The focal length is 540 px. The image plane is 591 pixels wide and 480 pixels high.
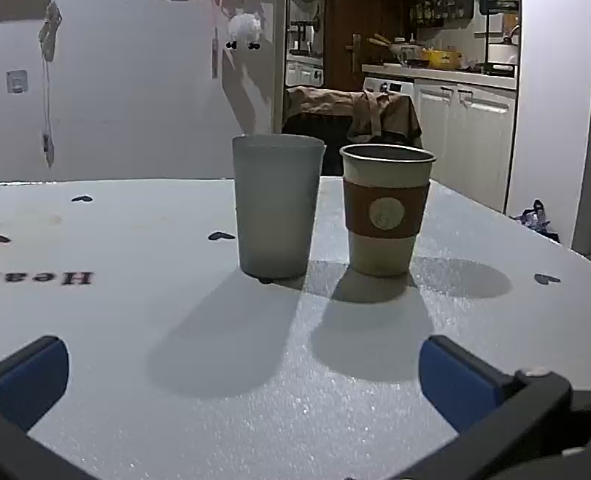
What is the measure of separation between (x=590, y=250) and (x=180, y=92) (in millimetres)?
1480

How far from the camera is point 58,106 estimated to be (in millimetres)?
1247

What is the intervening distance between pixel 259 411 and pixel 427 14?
357.2 cm

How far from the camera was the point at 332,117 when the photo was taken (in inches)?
59.23

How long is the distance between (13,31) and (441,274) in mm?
1200

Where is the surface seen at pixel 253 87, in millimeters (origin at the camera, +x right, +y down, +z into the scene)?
(-105, -391, 1362)

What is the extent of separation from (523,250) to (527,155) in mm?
1571

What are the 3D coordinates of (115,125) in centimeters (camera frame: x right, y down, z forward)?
(-45.2, -28.7, 130.1)

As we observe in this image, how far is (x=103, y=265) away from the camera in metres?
0.461

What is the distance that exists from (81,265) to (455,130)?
2.276 meters

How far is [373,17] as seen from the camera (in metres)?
3.491

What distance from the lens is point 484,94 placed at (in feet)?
7.254

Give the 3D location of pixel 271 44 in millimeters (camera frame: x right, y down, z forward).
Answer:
(-56, -501, 1335)

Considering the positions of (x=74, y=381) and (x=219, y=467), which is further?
(x=74, y=381)

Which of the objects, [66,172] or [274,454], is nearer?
[274,454]

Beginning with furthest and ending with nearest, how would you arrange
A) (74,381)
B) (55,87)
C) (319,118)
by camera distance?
(319,118), (55,87), (74,381)

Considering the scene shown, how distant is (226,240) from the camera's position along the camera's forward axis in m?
0.547

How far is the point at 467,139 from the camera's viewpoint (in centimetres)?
236.4

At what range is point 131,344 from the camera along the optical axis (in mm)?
342

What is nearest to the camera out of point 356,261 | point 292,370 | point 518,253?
point 292,370

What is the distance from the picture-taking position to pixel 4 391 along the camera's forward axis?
0.313 ft

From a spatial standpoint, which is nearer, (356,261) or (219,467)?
(219,467)

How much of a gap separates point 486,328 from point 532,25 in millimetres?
1849
